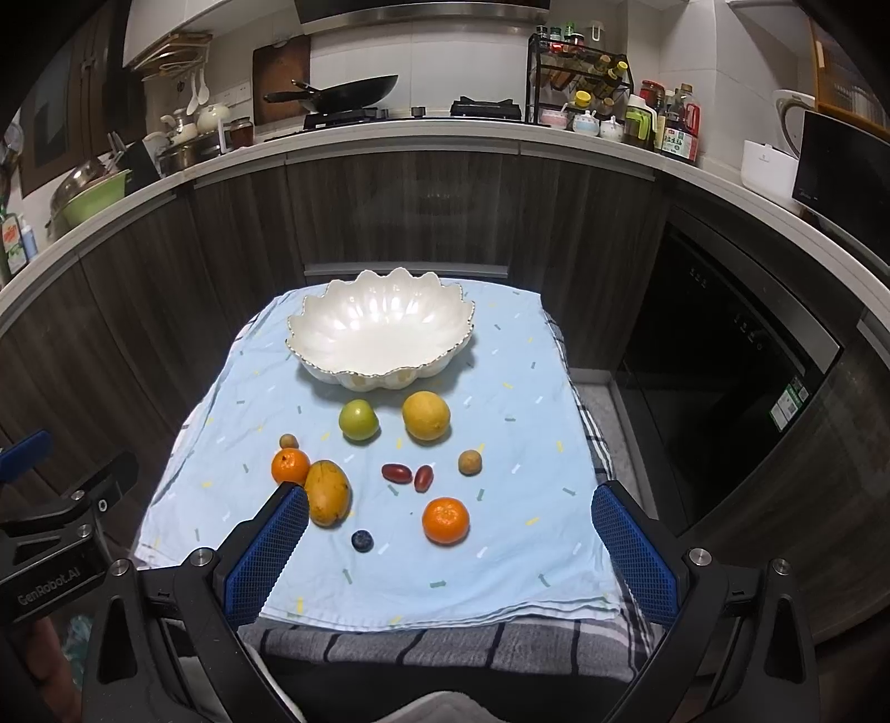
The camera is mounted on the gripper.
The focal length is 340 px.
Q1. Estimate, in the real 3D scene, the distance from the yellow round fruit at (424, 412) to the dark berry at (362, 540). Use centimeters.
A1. 15.4

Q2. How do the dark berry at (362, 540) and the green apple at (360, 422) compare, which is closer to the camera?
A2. dark berry

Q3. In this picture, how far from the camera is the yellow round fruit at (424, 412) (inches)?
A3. 15.0

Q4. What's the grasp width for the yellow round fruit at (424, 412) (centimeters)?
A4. 5.3

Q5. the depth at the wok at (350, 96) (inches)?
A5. 28.1

